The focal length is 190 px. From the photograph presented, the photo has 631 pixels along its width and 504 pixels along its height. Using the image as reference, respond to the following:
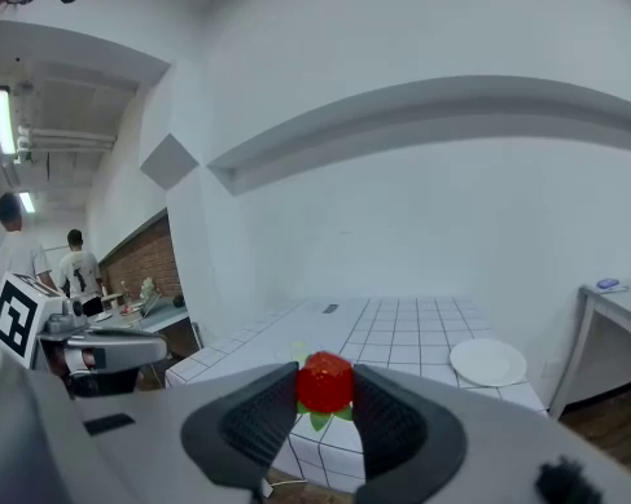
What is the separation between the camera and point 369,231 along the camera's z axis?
720 mm

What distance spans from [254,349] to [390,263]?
21.56 inches

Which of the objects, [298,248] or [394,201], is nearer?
[394,201]

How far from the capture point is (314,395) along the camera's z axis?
0.307 ft

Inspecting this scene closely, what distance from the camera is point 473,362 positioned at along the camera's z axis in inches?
10.81

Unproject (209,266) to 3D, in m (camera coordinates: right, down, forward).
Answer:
(-0.500, 0.062, 0.862)

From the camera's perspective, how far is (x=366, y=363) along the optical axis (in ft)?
1.211

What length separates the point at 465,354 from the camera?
0.991 ft

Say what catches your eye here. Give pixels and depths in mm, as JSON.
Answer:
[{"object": "plate", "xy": [489, 359], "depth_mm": 265}, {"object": "red strawberry", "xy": [327, 384], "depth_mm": 92}]

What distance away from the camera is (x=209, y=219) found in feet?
2.791

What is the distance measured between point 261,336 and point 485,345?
1.987 feet

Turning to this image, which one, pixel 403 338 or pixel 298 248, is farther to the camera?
pixel 298 248

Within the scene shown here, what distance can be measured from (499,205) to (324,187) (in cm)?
65.2

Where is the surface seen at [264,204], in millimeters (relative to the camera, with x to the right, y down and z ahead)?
(-241, -229, 913)

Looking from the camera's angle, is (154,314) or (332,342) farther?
(154,314)

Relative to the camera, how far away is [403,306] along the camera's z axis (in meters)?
0.623

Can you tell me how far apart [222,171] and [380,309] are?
38.34 inches

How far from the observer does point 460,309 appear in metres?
0.508
